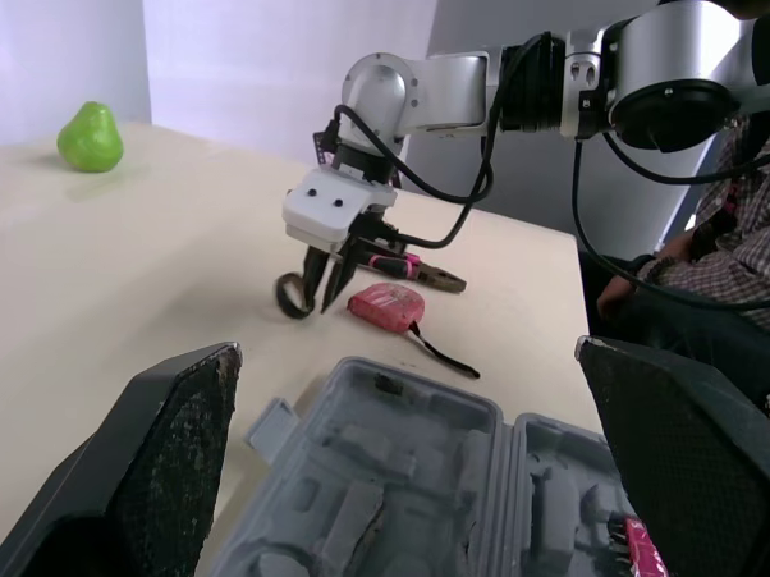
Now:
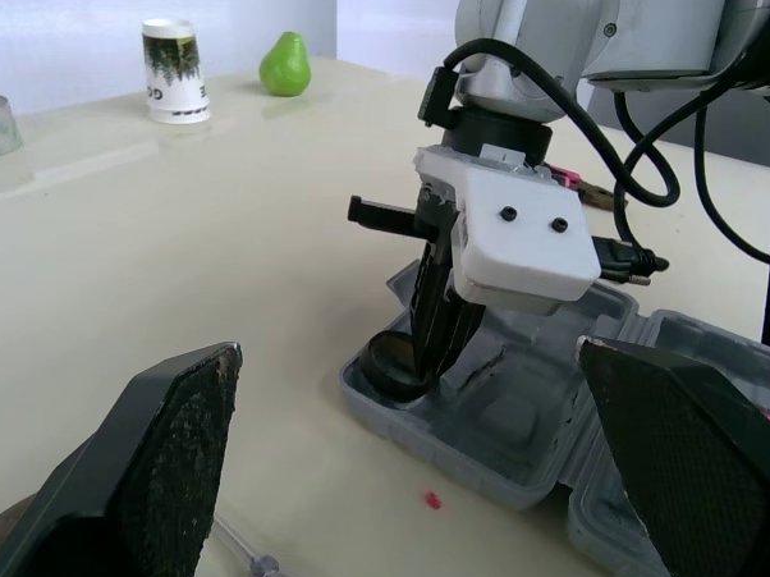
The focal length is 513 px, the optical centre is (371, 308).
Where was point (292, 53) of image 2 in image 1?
[98, 125]
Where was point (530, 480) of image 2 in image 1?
out of view
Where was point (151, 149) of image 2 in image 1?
out of view
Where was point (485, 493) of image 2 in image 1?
out of view
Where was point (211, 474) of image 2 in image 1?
on the gripper
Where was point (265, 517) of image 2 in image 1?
out of view
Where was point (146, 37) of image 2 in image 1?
out of view
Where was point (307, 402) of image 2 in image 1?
out of view
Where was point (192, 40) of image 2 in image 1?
out of view
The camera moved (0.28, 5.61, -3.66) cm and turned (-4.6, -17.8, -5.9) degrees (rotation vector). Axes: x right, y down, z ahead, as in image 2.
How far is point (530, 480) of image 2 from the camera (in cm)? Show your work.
In image 1: out of view, so can't triangulate
Depth ~ 23.8 cm
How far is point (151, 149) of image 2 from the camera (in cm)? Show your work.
In image 1: out of view, so can't triangulate
Depth ~ 55.5 cm
